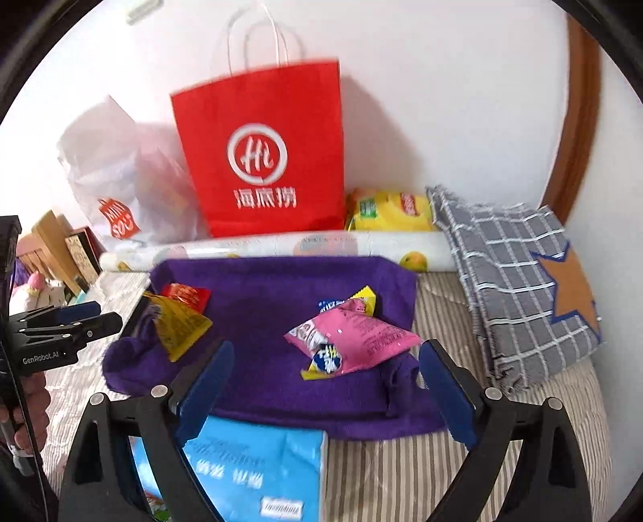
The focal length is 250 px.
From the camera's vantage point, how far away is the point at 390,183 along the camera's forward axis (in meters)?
0.415

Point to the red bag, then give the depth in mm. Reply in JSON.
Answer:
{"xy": [261, 153], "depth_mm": 284}

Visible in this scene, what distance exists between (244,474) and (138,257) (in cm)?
38.6

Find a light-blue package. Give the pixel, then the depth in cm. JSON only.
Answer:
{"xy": [257, 470], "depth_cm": 12.0}

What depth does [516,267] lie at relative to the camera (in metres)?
0.277

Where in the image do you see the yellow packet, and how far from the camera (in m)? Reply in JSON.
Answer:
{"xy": [177, 325], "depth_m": 0.238}

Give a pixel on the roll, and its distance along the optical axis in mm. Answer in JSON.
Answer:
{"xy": [281, 245], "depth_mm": 321}

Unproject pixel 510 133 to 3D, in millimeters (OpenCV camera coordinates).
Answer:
(333, -255, 303)

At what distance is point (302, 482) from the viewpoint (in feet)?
0.382

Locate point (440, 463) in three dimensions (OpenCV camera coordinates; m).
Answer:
(0.102, 0.171, 0.156)

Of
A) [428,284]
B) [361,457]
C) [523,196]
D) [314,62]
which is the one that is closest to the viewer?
[361,457]

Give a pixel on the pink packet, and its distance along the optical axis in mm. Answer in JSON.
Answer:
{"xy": [358, 337], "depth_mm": 196}

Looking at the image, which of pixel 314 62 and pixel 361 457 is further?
pixel 314 62

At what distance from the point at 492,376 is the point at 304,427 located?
0.199 m

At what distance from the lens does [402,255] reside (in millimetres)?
313

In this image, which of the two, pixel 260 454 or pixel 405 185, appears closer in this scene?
pixel 260 454

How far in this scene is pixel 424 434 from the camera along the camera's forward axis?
180 millimetres

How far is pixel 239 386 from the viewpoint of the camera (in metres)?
0.223

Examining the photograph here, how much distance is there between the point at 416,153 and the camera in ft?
1.213

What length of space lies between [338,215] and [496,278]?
23.0cm

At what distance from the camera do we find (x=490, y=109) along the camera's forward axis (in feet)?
0.922

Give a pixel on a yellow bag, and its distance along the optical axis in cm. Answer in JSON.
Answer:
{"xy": [390, 213], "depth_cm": 36.6}

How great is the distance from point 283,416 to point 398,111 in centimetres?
43.6
